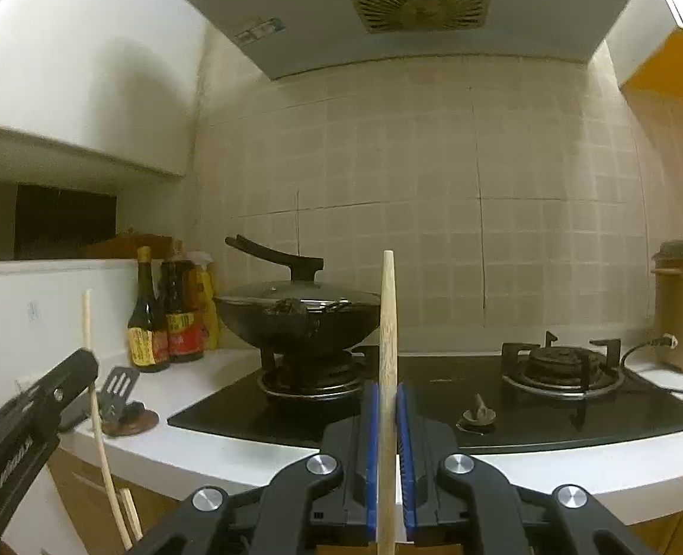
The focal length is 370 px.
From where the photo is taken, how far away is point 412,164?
2.768 ft

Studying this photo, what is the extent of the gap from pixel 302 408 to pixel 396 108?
0.73 metres

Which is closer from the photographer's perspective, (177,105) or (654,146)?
(654,146)

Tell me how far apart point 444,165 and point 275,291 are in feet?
1.74

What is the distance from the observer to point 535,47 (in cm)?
70.8

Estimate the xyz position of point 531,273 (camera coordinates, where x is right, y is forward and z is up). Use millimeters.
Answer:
(442, 773, 16)

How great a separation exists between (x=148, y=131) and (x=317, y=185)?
49.8cm

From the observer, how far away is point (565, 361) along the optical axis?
1.562 feet

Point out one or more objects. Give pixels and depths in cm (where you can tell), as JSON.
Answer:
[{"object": "white counter", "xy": [656, 465], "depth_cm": 21.8}, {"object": "lidded wok", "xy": [298, 317]}, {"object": "black gas hob", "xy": [449, 400], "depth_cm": 48.6}]

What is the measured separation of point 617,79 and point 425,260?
766 mm

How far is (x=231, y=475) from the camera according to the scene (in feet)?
1.05

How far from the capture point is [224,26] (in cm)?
66.3

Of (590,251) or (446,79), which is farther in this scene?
(446,79)

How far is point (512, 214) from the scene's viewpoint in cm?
78.2

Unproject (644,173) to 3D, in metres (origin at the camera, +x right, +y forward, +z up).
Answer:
(0.763, 0.673, 0.292)

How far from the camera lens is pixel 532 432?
349 mm

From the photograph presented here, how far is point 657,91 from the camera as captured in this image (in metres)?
0.62

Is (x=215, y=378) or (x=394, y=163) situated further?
(x=394, y=163)
